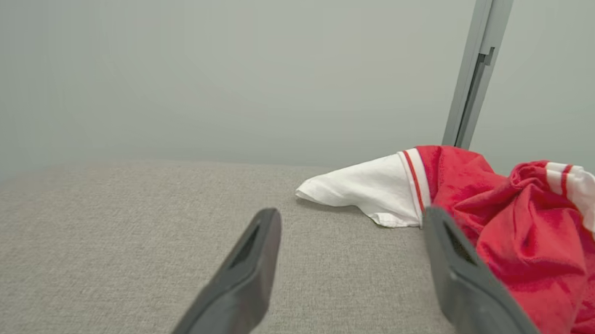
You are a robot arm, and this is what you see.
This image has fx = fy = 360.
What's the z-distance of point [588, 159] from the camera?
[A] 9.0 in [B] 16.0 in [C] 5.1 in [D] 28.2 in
D
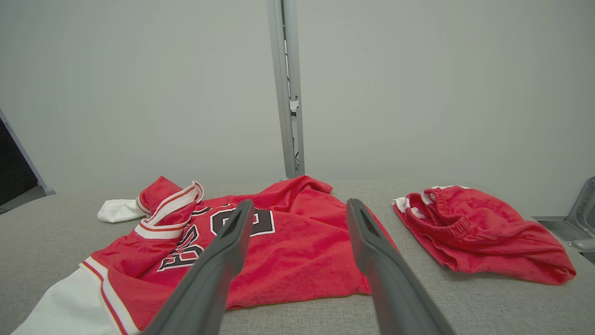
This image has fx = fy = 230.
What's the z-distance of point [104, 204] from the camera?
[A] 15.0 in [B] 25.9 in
A
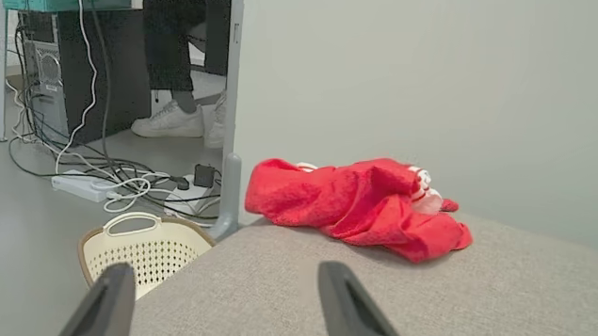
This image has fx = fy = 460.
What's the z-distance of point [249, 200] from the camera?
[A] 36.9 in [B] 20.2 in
B
